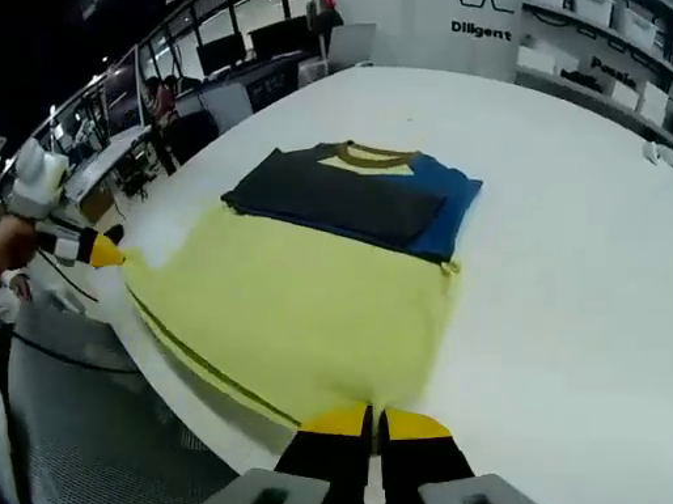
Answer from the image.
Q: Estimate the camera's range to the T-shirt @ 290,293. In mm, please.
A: around 251 mm
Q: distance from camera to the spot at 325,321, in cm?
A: around 22.4 cm
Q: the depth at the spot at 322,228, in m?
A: around 0.303 m
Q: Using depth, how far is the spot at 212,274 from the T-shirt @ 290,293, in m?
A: around 0.105 m
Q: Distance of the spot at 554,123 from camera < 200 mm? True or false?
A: false
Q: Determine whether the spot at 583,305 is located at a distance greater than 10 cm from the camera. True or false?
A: true
